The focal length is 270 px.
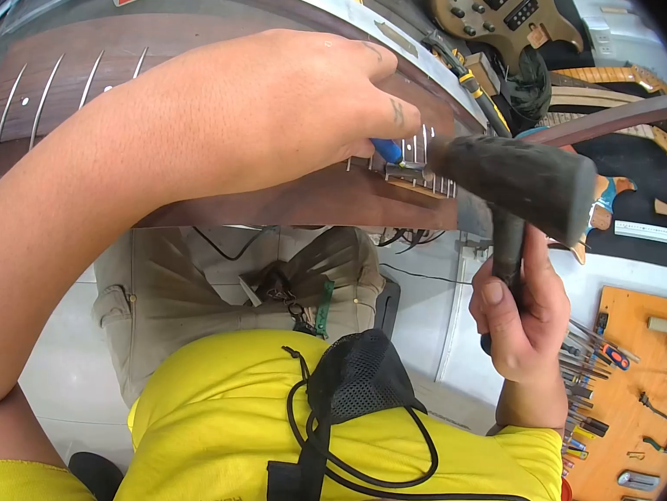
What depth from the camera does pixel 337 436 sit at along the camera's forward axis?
202mm

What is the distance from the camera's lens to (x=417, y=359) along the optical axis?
37.11 inches

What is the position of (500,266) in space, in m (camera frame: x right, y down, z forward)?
(0.110, 0.009, 0.153)

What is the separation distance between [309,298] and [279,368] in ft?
0.730

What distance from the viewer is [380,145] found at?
0.562 feet

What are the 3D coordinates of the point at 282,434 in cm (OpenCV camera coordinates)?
(-4.2, 16.1, 19.2)

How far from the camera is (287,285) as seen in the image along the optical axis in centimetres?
51.4

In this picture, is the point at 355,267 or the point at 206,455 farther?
the point at 355,267

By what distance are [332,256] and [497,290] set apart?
430 mm

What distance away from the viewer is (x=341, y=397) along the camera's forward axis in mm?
215

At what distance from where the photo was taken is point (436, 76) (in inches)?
11.16

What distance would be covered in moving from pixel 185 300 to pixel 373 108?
1.156ft

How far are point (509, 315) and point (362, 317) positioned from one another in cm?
39.2

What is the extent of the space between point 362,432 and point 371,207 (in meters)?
0.211

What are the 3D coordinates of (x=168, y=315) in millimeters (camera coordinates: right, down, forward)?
(-230, 88, 317)

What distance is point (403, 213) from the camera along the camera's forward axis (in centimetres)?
25.8

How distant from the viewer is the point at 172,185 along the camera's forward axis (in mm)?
88

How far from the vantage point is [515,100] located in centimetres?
44.1

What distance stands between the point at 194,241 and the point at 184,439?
78.6 centimetres
